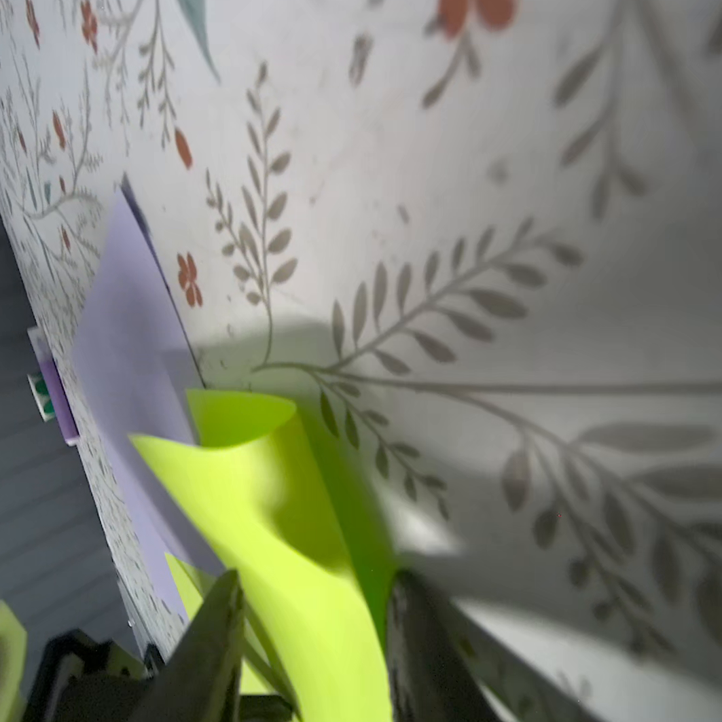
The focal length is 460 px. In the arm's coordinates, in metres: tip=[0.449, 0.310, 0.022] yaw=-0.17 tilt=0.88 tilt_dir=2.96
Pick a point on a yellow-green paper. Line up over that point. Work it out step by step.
Yellow-green paper: at (246, 483)
Where the gripper would land: (349, 574)
Offset right in the image ≈ -0.028 m
Offset up in the image ≈ 0.008 m
Image right, in the arm's axes = (cos(yaw), sin(yaw)) = (cos(-0.17), sin(-0.17)) = (0.986, -0.169)
Image up, in the arm's axes = (-sin(yaw), cos(yaw)) = (0.169, 0.986)
Move = offset right × image right + offset up × image up = -0.028 × (0.986, -0.169) + 0.008 × (0.169, 0.986) = (-0.026, 0.013) m
Goal = tip + move = (0.449, 0.310) + (-0.026, 0.013) = (0.423, 0.323) m
Length of the move = √((-0.026)² + 0.013²) = 0.029 m
Lined up before the move (within 0.02 m)? 0.029 ≥ 0.02, so no
